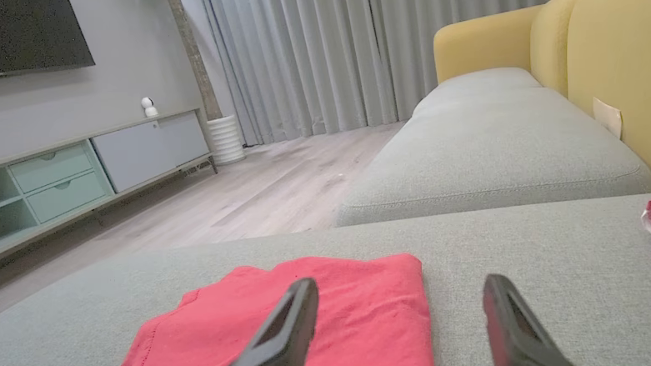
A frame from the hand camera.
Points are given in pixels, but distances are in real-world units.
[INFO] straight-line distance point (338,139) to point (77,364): 3334 millimetres
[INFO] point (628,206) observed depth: 379 millimetres
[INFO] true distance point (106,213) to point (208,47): 1994 millimetres
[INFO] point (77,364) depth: 359 millimetres
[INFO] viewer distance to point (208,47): 4225 millimetres
